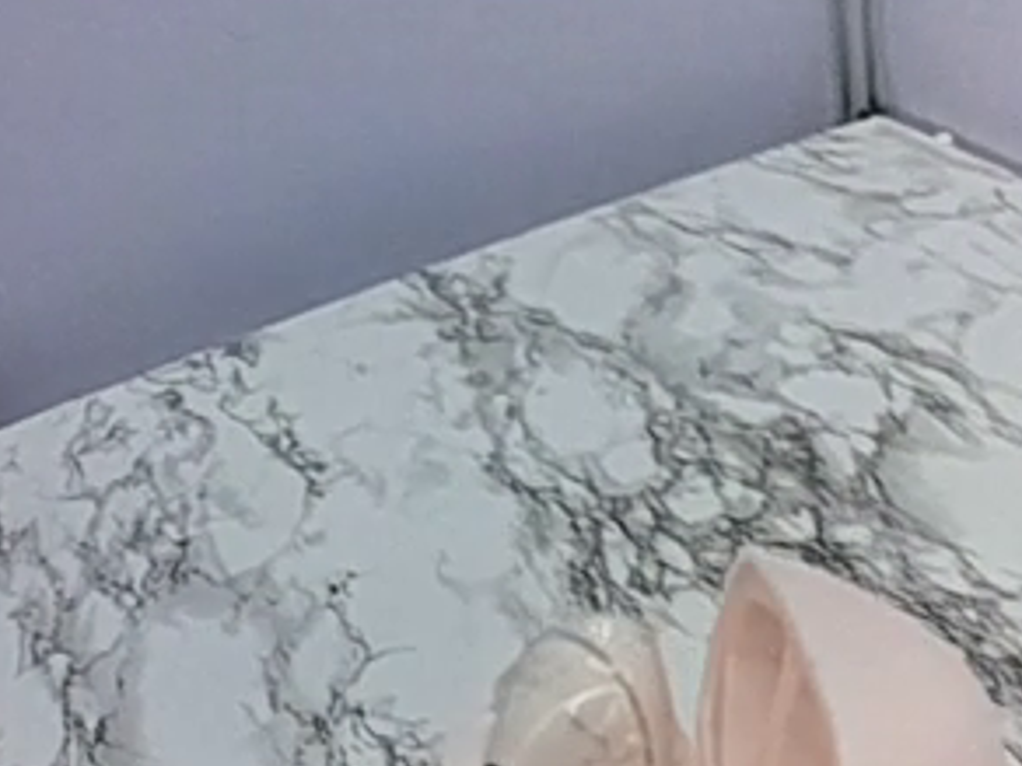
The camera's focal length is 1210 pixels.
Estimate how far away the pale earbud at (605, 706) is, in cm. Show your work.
Physical size ~ 1.4 cm
Edges: (491, 730), (669, 694)
Size in pixels = sqrt((669 - 491)**2 + (730 - 694)**2) = 182 px
Distance from the camera = focal length * physical size / size in pixels = 1210 * 1.4 / 182 = 9.3 cm
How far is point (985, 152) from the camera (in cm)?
78.7
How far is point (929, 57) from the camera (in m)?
0.81
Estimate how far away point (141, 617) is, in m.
0.49
